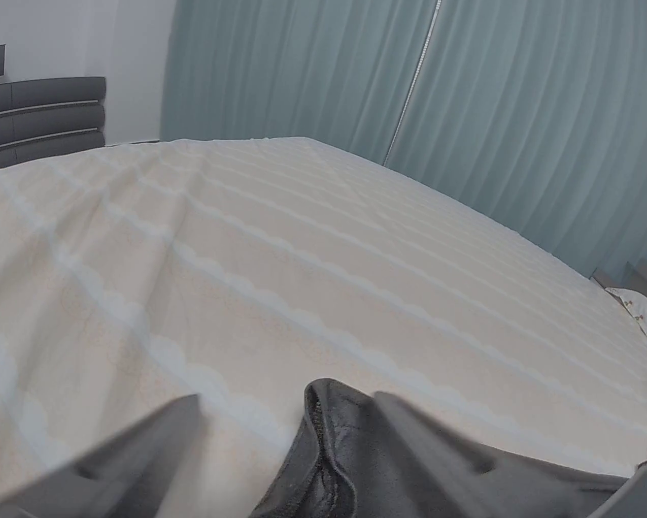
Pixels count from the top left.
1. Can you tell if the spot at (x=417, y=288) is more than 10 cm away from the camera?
yes
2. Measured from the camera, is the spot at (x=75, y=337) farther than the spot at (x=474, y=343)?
no
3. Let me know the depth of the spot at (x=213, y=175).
36.1 cm
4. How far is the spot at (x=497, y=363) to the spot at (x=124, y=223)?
36.2 cm
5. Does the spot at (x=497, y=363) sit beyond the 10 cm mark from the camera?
yes
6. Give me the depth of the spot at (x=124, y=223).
19.6 cm
